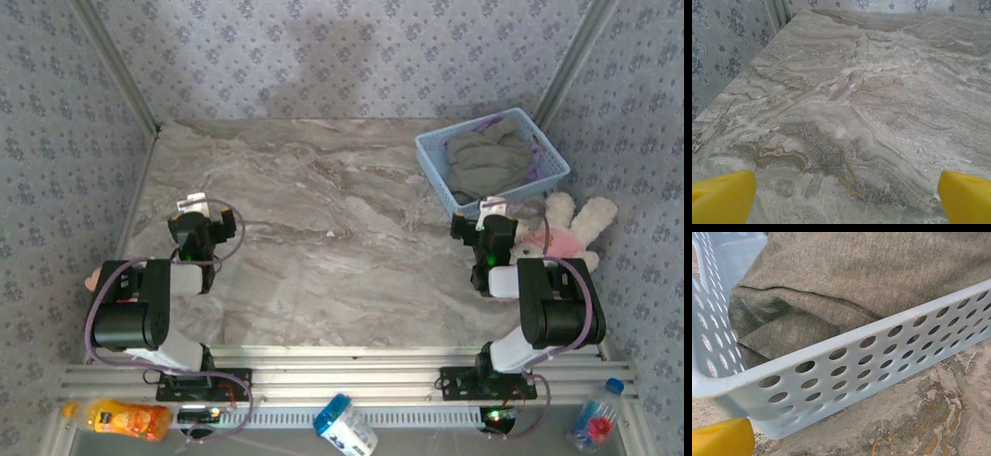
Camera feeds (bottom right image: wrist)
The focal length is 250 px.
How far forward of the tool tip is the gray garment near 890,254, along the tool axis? roughly 2.5 in
